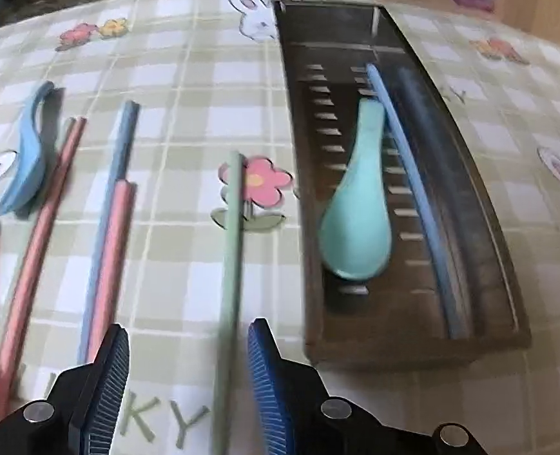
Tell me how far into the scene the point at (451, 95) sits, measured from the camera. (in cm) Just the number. 29.3
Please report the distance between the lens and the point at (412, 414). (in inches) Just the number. 6.1
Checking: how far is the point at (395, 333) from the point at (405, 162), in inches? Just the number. 4.3
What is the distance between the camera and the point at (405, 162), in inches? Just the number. 9.4
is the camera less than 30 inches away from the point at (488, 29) Yes
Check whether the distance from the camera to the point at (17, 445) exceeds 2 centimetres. Yes
